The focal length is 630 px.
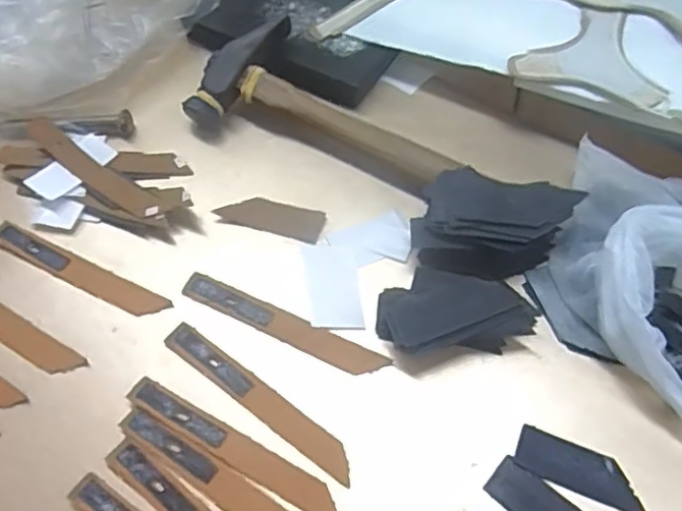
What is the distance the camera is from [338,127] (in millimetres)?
415

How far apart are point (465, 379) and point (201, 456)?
14.5 cm

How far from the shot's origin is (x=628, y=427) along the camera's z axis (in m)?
0.323

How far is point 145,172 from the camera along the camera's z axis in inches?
16.36

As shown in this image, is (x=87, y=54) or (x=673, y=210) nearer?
(x=673, y=210)

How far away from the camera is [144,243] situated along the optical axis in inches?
15.42

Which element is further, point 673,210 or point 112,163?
point 112,163

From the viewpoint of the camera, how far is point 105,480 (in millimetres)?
316

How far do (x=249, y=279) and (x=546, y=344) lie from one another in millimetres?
174

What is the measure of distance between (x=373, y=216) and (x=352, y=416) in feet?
0.413

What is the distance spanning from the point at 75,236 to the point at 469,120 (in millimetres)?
271

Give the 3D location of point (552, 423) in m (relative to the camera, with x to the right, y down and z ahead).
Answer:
(0.109, 0.087, 0.324)

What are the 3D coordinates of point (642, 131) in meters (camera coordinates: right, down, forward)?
(0.185, -0.076, 0.383)

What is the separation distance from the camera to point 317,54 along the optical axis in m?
0.445

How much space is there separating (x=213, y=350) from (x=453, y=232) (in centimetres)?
15.0

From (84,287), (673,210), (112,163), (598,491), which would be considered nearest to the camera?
(598,491)

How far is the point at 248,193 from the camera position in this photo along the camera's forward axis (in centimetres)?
40.6

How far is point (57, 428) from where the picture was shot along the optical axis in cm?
33.4

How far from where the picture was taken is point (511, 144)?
1.394 ft

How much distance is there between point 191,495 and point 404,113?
0.279 metres

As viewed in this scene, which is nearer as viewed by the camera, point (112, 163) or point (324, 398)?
point (324, 398)

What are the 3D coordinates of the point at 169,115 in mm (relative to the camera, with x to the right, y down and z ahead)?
(-122, -99, 447)

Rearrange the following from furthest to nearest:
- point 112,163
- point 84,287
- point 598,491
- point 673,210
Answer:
point 112,163, point 84,287, point 673,210, point 598,491
